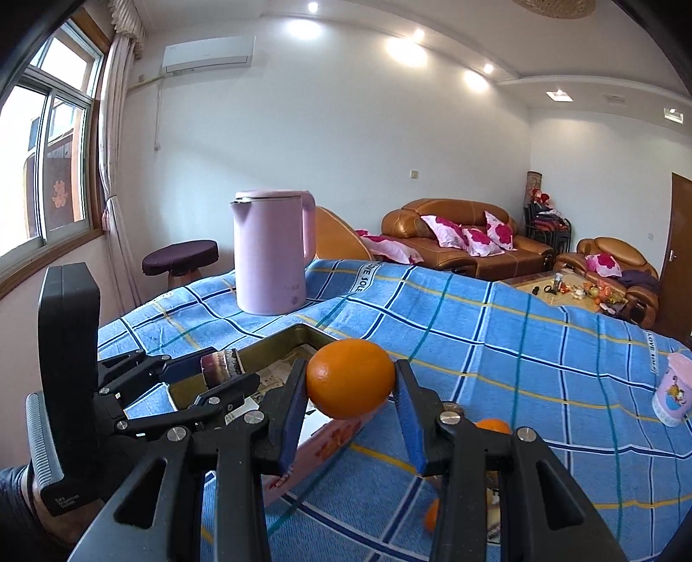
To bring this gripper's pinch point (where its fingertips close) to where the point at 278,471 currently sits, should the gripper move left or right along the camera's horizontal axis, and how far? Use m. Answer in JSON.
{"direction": "left", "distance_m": 0.021}

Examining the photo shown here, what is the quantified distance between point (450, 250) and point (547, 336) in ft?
5.97

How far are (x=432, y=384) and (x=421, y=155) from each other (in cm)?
284.0

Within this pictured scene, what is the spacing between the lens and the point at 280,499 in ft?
0.55

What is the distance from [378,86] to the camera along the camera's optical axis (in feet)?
6.66

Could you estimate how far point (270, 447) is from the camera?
0.06 metres

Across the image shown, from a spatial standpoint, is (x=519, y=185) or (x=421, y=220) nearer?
(x=421, y=220)

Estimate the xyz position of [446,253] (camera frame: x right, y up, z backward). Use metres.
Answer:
(0.771, 0.349, -1.975)

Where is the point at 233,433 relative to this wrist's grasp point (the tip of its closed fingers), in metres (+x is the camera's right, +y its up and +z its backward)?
(-0.034, -0.002, 0.065)

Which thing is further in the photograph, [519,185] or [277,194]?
[519,185]

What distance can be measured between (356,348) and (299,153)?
7.798 feet

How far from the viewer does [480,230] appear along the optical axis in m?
2.55

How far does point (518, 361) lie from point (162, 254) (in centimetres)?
205.2

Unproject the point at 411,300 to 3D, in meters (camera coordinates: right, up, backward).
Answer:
(0.105, -0.004, -0.444)

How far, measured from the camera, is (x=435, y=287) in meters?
0.46

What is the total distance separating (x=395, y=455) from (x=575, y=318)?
1.242 feet

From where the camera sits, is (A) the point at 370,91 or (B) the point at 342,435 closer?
(B) the point at 342,435

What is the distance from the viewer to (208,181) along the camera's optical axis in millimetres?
1834

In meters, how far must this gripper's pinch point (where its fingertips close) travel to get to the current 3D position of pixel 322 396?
0.03

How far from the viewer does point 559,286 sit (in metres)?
1.35

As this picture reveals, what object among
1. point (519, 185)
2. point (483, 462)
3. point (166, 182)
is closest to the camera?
point (483, 462)

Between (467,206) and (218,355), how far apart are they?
10.236ft

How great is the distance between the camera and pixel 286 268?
1.462 ft

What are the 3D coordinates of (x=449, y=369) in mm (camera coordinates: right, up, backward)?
(132, -95, -325)

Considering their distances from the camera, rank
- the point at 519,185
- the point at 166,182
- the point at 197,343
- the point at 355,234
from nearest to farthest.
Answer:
the point at 197,343, the point at 355,234, the point at 166,182, the point at 519,185

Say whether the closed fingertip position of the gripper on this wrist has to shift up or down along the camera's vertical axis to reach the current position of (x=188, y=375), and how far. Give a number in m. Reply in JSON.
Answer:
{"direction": "down", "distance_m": 0.024}

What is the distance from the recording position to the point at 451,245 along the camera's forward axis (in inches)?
84.29
